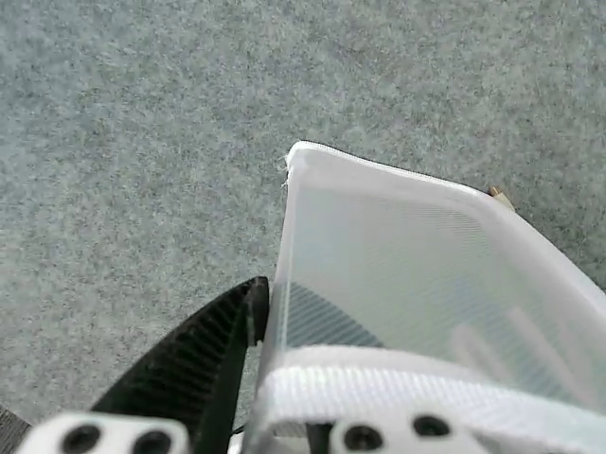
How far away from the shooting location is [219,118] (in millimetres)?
253

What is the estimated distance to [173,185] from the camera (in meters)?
0.257

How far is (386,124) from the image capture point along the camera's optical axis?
255 mm

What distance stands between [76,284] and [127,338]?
0.045m

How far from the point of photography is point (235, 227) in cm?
26.1

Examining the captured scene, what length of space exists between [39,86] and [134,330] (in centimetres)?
15.4

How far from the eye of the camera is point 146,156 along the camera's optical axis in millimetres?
254

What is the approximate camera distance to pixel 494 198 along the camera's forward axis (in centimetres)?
25.8

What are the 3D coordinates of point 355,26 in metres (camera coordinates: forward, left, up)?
(0.248, -0.036, 0.112)

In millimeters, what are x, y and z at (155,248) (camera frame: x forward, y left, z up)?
(261, 83, -15)

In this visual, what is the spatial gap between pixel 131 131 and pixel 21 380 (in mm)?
170

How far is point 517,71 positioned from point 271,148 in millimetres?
150

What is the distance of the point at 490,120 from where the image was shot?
25.5 cm

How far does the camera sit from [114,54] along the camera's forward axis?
247 millimetres
